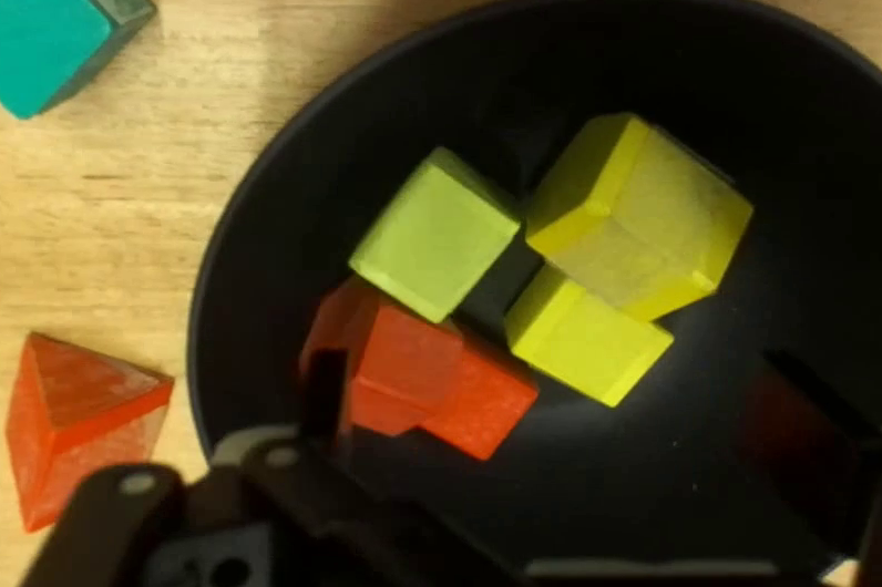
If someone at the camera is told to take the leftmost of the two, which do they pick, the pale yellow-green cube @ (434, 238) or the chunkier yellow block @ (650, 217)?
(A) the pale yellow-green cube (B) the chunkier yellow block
(A) the pale yellow-green cube
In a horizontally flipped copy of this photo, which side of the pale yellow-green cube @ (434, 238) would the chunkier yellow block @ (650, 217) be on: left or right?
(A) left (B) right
(A) left
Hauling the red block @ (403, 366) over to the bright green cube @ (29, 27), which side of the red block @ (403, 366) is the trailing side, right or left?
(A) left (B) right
(B) right
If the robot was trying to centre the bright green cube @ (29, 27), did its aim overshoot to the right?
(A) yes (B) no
(A) yes
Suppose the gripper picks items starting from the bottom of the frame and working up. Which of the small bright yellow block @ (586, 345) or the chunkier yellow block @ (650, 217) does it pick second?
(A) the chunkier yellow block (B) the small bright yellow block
(A) the chunkier yellow block
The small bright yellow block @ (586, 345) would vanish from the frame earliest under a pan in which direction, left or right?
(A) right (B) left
(B) left
